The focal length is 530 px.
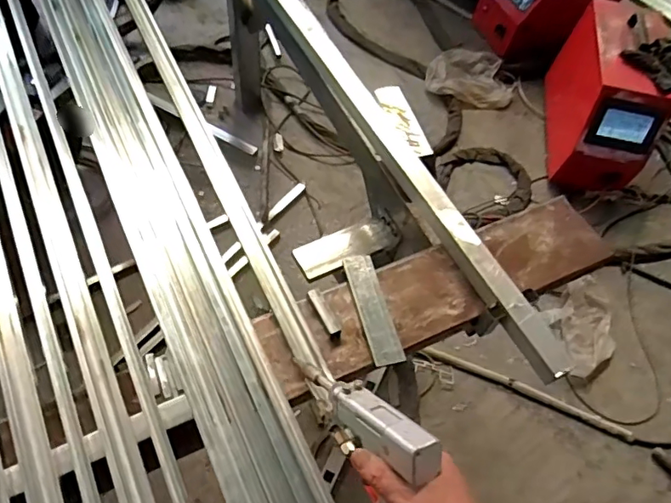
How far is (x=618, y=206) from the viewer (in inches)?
72.70

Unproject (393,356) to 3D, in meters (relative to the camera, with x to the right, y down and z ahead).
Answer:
(0.089, 0.163, 0.822)

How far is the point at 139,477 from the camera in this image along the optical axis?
2.178 feet

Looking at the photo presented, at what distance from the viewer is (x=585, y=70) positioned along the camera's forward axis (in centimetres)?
185.6

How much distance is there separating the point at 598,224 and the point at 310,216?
3.161ft

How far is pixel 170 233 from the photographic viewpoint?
32.70 inches

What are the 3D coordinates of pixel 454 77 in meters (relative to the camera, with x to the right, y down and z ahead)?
(0.455, -0.667, 2.124)

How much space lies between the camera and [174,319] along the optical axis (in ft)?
2.420

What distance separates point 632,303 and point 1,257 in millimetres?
1741

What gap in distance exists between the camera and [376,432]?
1.656ft

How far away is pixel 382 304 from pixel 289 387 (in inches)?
7.97

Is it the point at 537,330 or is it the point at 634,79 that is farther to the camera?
the point at 634,79

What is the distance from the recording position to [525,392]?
1.514 meters

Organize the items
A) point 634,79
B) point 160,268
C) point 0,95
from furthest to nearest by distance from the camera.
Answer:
point 634,79 > point 0,95 > point 160,268

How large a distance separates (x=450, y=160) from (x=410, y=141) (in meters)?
0.940

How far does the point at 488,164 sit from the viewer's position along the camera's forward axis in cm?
197.3

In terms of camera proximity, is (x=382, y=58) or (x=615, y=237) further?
(x=382, y=58)

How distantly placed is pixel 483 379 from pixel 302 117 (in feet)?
3.611

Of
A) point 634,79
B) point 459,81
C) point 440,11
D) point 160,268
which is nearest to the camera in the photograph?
point 160,268

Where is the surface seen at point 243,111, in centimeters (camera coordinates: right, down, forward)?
(-33.9, -51.0, 196.6)

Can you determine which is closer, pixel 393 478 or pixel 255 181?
pixel 393 478

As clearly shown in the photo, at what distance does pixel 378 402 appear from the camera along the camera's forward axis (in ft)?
1.768

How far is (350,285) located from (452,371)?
778 millimetres
